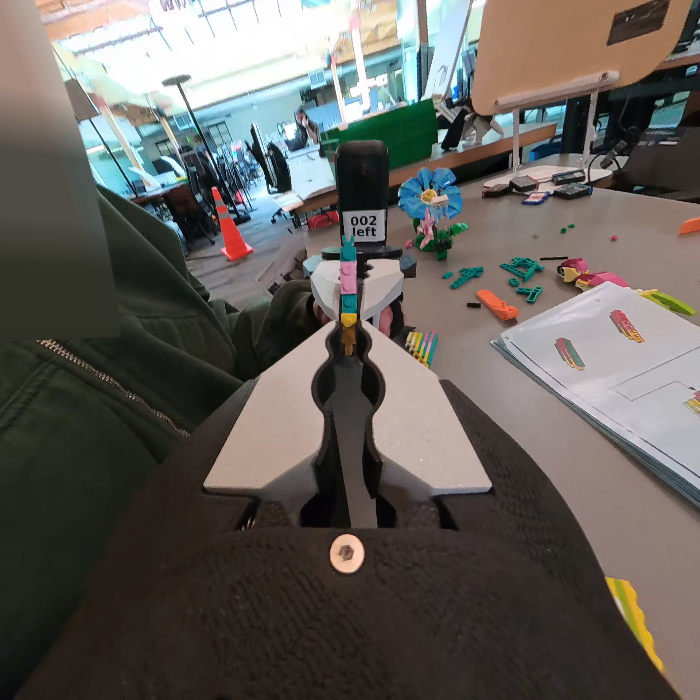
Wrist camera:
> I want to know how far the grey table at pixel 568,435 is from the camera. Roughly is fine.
The grey table at pixel 568,435 lies at roughly 216 millimeters from the camera.
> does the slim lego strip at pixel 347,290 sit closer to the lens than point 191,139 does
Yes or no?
yes
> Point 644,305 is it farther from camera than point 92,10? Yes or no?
no
